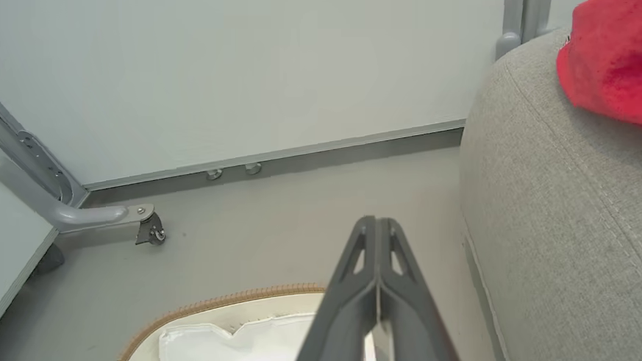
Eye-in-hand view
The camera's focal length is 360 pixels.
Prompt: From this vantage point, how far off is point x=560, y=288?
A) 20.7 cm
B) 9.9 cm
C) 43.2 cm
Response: A) 20.7 cm

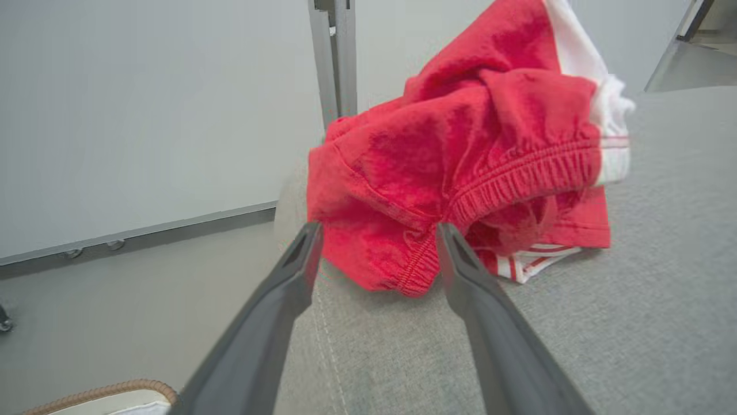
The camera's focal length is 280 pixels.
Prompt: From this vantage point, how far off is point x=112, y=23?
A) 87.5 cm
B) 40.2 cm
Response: B) 40.2 cm

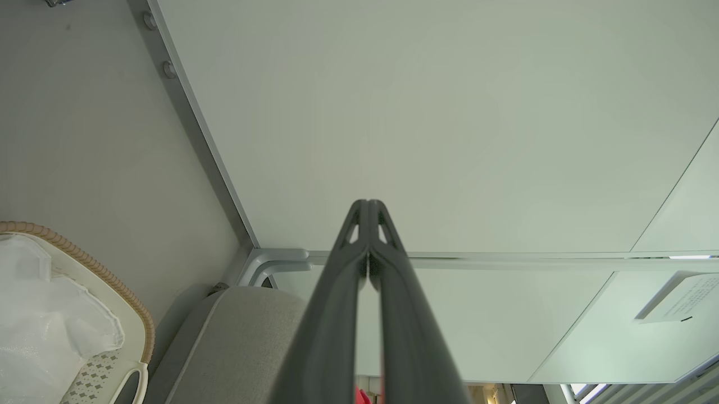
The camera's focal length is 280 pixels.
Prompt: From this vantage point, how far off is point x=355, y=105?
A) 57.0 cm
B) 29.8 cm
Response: A) 57.0 cm

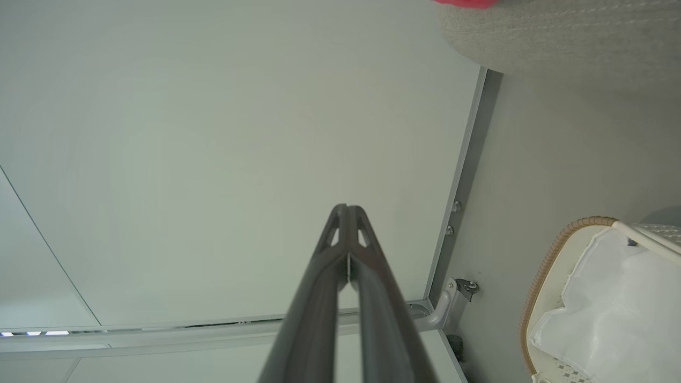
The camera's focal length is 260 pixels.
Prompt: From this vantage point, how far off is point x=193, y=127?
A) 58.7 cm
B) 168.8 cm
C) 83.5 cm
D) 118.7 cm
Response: A) 58.7 cm

